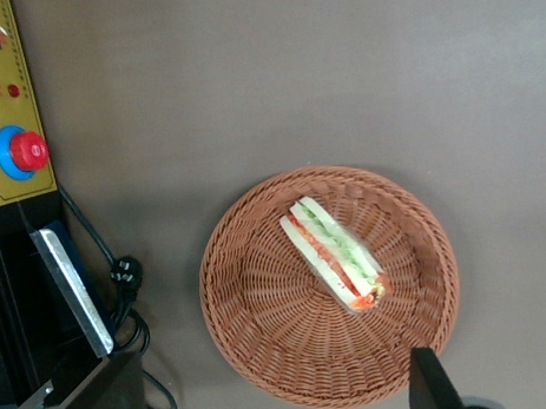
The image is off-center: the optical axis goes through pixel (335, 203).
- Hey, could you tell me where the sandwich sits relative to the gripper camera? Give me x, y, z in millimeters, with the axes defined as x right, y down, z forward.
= [6, 60, 476]
